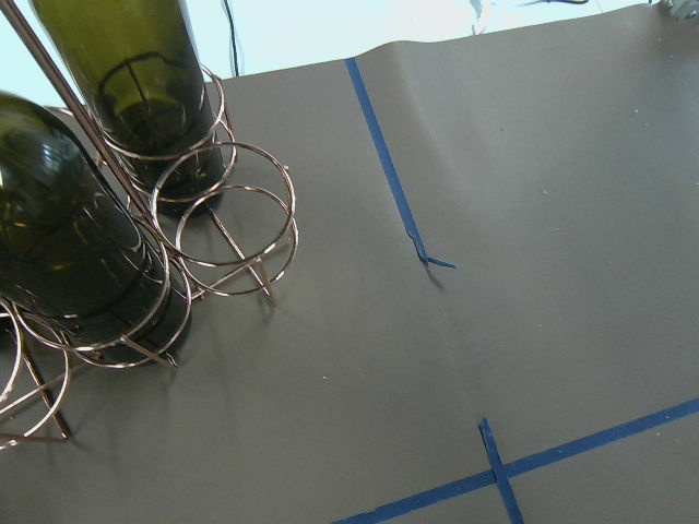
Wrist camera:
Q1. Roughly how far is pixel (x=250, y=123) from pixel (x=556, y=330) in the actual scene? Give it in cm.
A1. 32.3 cm.

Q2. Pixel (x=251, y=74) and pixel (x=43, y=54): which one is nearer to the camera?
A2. Pixel (x=43, y=54).

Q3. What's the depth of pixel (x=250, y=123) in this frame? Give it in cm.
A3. 46.7 cm.

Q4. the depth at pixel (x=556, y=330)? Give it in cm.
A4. 41.8 cm.

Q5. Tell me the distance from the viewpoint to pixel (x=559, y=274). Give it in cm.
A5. 43.7 cm.

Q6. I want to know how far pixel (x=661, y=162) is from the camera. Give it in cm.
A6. 48.7 cm.

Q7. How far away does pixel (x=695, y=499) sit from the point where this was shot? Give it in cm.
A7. 37.8 cm.

